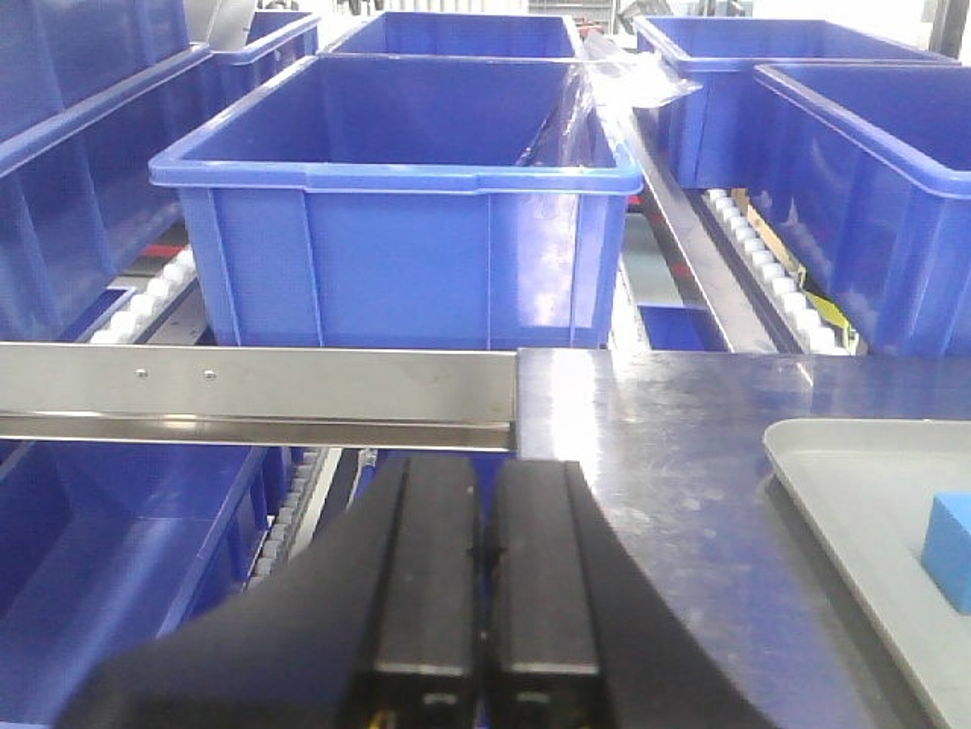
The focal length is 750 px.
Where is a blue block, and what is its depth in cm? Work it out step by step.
Pixel: (945, 558)
Edge pixels: (945, 494), (945, 596)
Apparent size = 596 - 494 = 102 px
Physical size: about 4.1 cm
Distance from the camera = focal length * physical size / apparent size = 750 * 4.1 / 102 = 30.1 cm
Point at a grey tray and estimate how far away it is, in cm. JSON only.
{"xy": [865, 479], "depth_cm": 39.3}
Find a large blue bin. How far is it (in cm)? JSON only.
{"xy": [861, 167], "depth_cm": 65.6}
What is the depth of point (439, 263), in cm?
56.3
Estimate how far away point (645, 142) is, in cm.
113.5
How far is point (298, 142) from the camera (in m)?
0.85
